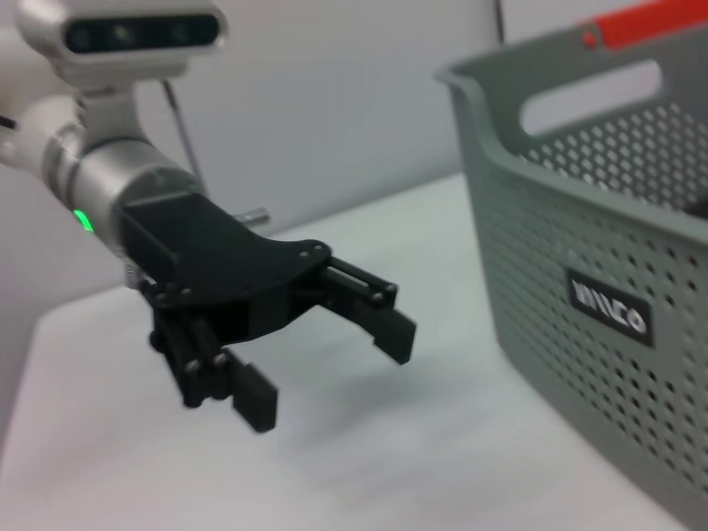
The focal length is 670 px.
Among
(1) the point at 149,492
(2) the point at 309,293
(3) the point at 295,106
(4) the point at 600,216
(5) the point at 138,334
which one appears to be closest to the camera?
(4) the point at 600,216

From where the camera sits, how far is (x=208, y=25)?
31.5cm

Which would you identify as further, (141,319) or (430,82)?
(430,82)

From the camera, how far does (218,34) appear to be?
32.0 cm

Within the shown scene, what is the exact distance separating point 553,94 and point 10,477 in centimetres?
61.6

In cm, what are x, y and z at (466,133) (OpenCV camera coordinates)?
(5.8, -7.4, 36.9)

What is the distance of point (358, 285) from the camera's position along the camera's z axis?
0.33 meters

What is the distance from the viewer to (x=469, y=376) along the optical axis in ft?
1.44

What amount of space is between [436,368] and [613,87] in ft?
1.18

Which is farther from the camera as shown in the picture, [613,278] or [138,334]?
[138,334]

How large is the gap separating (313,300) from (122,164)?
123 mm

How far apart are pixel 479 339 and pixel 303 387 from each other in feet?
0.43

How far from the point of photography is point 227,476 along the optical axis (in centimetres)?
41.1

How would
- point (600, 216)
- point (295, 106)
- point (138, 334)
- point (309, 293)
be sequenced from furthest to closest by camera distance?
point (295, 106)
point (138, 334)
point (309, 293)
point (600, 216)

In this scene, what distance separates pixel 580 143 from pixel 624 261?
8.37 inches

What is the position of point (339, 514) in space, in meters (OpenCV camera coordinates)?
(-0.012, 0.132, 0.361)

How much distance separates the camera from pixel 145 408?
0.51 metres

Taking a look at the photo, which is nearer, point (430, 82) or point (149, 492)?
point (149, 492)

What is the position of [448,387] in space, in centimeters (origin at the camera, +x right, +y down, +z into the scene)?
(5.7, 7.8, 43.6)

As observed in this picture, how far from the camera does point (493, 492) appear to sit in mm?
348

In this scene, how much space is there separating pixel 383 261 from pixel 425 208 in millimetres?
123

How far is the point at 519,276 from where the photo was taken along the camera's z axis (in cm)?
37.4

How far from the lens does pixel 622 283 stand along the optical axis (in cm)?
27.8
